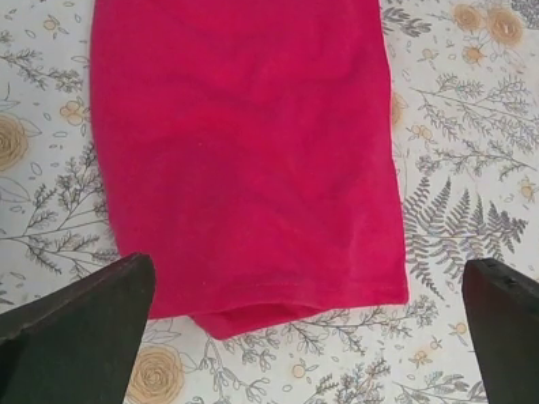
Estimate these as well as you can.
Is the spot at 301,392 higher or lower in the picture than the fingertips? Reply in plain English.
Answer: In the picture, the spot at 301,392 appears lower than the fingertips.
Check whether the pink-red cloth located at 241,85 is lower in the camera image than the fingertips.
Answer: No.
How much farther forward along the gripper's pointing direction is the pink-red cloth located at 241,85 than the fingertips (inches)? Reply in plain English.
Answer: 9.0 inches or so.
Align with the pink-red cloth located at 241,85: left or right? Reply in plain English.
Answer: Left, as far as I can tell.
